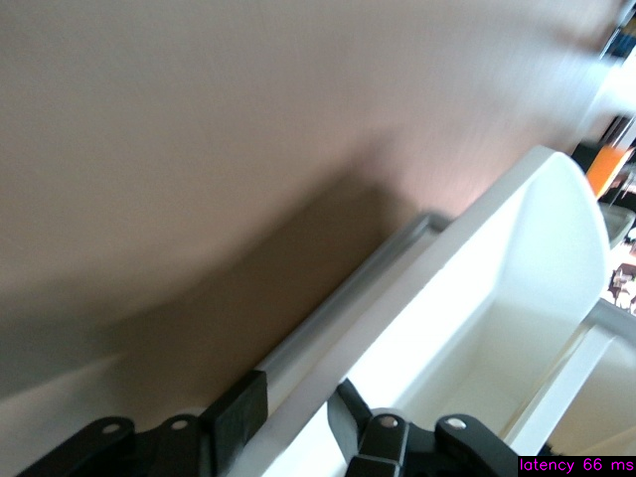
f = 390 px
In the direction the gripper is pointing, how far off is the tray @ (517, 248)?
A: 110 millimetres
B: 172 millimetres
A: 110 millimetres
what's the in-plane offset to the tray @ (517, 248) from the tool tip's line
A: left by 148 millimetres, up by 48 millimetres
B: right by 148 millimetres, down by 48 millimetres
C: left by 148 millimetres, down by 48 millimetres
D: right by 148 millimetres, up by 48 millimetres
D: right by 148 millimetres, up by 48 millimetres
